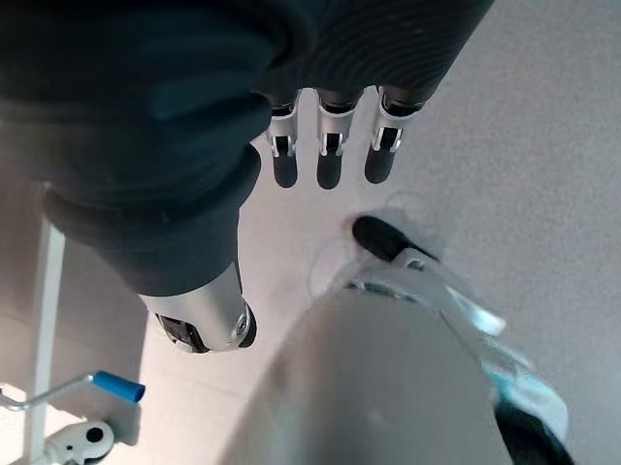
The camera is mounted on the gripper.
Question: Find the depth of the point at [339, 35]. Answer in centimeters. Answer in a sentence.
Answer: Seen from the camera, the point at [339, 35] lies at a depth of 7.2 cm.

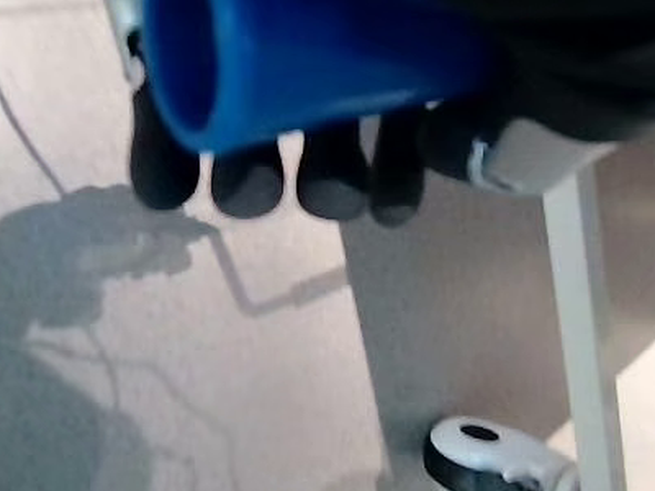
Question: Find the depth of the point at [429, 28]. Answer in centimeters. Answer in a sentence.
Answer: Seen from the camera, the point at [429, 28] lies at a depth of 7.8 cm.

